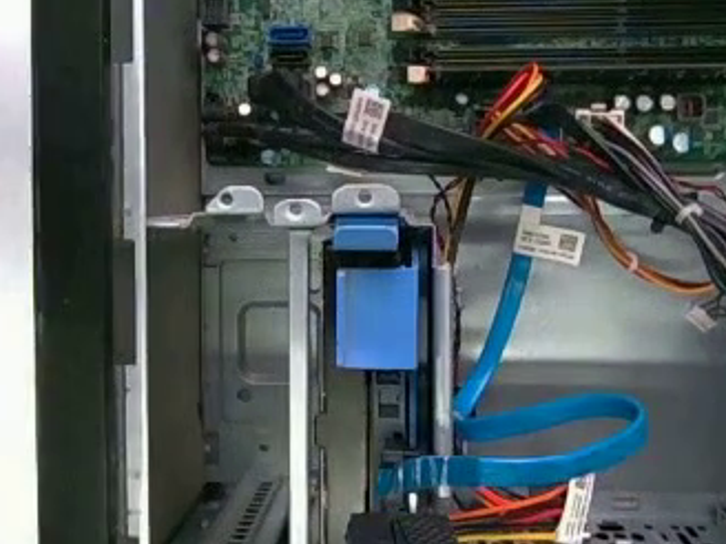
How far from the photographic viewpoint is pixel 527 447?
0.39 m

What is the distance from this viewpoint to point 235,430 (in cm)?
39.1

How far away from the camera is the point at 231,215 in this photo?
0.23 metres

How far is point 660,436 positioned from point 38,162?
11.24 inches

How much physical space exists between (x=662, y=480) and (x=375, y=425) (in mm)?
202

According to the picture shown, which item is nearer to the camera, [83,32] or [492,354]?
[83,32]

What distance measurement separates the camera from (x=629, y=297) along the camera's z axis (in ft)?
1.24

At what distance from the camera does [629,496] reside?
386 millimetres

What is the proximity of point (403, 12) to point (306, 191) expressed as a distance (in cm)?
8.5

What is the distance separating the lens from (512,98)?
295 mm

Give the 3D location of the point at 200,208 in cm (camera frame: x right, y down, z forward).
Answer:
(-7.0, -2.7, 37.5)

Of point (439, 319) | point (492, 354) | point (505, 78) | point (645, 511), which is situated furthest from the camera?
point (645, 511)

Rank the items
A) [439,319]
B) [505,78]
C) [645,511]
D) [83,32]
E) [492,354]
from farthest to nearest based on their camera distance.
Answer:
[645,511] → [505,78] → [492,354] → [439,319] → [83,32]

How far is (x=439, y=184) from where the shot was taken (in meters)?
0.32

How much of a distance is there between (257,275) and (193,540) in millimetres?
119

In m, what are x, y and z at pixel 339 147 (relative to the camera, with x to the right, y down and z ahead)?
(-0.008, -0.043, 0.302)

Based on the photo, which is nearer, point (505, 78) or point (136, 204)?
point (136, 204)

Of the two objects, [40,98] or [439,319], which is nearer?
[40,98]

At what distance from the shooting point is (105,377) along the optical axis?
0.22 metres

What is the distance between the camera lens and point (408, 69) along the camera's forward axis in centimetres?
34.2

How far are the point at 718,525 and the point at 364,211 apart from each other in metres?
0.24

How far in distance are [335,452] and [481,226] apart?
0.17 meters

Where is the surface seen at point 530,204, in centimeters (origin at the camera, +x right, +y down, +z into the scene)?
(6.0, -2.5, 31.8)
